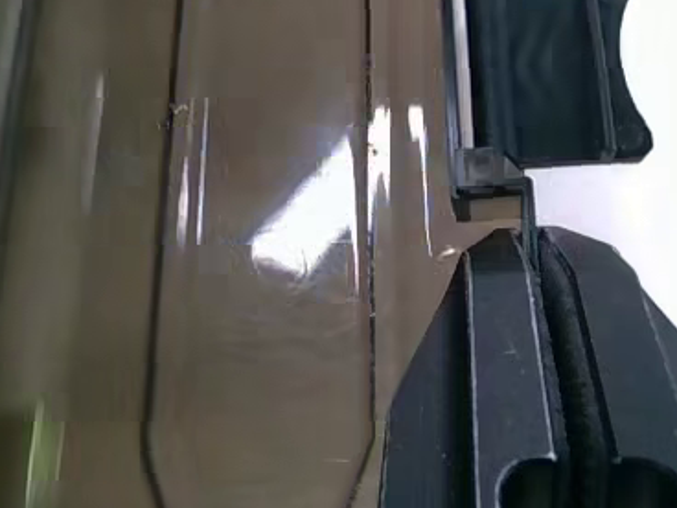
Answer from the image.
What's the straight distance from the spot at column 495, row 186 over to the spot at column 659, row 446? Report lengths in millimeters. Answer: About 50 mm, straight-line.
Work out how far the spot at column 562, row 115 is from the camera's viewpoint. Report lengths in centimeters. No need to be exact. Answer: The camera is 10 cm from the spot at column 562, row 115.
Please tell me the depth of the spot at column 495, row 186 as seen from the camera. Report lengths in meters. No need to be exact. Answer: It's 0.10 m away.
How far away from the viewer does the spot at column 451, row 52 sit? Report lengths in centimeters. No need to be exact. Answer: Depth: 11 cm.
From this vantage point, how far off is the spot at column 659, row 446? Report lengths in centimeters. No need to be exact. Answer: The camera is 6 cm from the spot at column 659, row 446.
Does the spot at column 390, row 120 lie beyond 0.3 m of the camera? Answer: No
